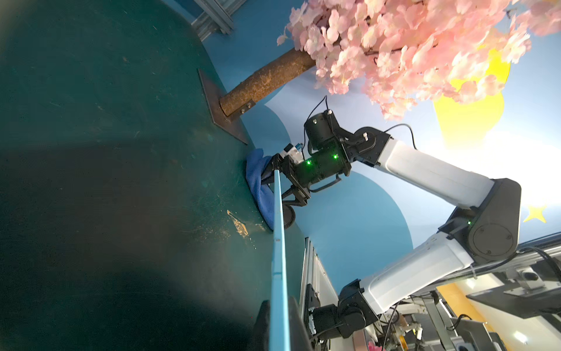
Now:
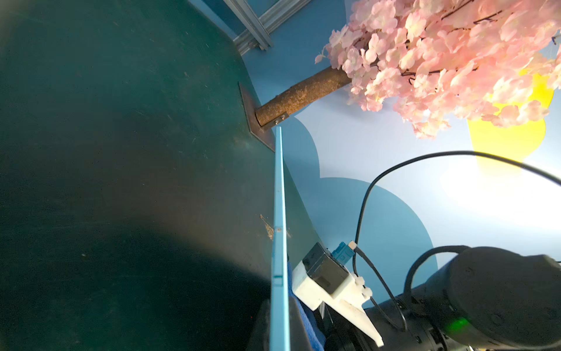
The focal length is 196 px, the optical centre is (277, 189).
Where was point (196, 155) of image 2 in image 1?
[141, 151]
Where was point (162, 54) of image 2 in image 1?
[89, 36]
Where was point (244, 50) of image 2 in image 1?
[204, 35]
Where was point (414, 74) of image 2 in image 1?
[377, 52]
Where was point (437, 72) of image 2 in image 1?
[399, 49]
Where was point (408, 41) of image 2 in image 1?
[368, 17]
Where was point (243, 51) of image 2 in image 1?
[204, 35]
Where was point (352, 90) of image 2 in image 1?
[318, 73]
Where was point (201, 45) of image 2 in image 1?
[146, 27]
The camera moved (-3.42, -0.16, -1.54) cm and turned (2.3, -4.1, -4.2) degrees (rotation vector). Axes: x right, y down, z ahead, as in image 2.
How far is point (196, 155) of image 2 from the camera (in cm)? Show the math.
Same point in image 1: (141, 151)
Lens distortion: small
Corrected for the turn = (141, 151) rotated by (-2.3, 4.1, 4.2) degrees = (164, 152)
Parallax in x = 164 - 196 = -32 px
Pixels from centre = 164 - 277 = -113 px
Depth = (focal length × move right - pixels from centre × move ahead) / parallax = (196 × (-3.42) - (-113) × (-1.54)) / (-32) = (-670.32 - 174.02) / (-32) = -844.34 / (-32) = 26.4 cm
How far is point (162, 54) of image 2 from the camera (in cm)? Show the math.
Same point in image 1: (89, 36)
Lens distortion: small, but non-square pixels can throw off triangulation
Estimated depth ≈ 26.6 cm
